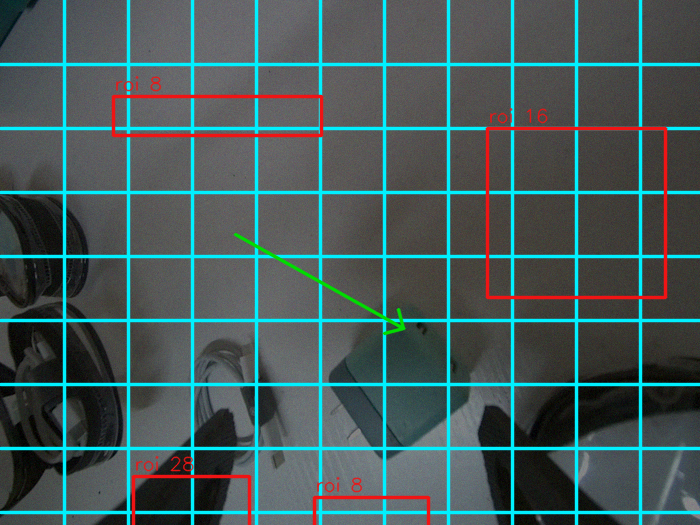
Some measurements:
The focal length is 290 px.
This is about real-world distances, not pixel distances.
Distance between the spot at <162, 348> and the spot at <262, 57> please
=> About 0.199 metres.
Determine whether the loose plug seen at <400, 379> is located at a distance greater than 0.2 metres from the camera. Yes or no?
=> No.
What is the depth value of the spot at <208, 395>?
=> About 0.204 metres.
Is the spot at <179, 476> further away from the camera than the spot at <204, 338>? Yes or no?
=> No.
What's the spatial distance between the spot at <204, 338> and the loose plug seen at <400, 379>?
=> About 0.144 metres.
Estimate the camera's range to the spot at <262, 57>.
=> About 0.166 metres.
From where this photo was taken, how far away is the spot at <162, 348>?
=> About 0.221 metres.
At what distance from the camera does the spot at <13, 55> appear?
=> About 0.296 metres.
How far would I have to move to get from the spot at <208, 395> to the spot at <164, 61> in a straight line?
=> About 0.216 metres.
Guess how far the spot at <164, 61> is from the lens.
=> About 0.201 metres.
